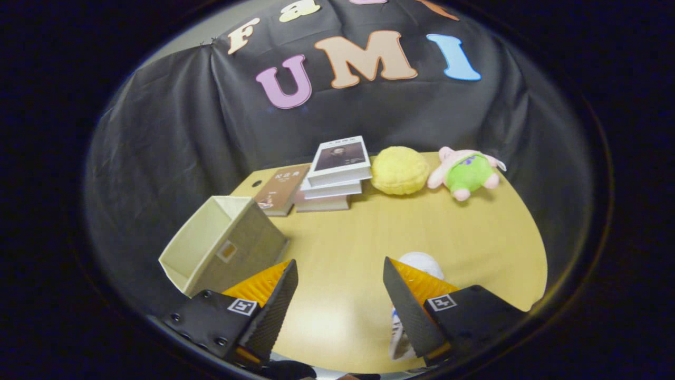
- In this photo, does pixel x=409, y=143 lie less than 62in from the point the shot was taken from? Write 1 for yes and 0 for no.
- 1
- Determine the additional camera distance of pixel x=298, y=133 over pixel x=367, y=114. (Unit: inches)
- approx. 5.2in
- Estimate the distance between the camera and pixel x=452, y=95. (Unit: inches)
- approx. 18.6in
- Say the depth of pixel x=393, y=178. (Unit: inches)
- approx. 16.4in
- Give the depth of pixel x=231, y=153 relative to the camera. (Unit: inches)
- approx. 33.8in
- Tell me the distance between the camera and pixel x=482, y=197. (Unit: inches)
- approx. 14.1in
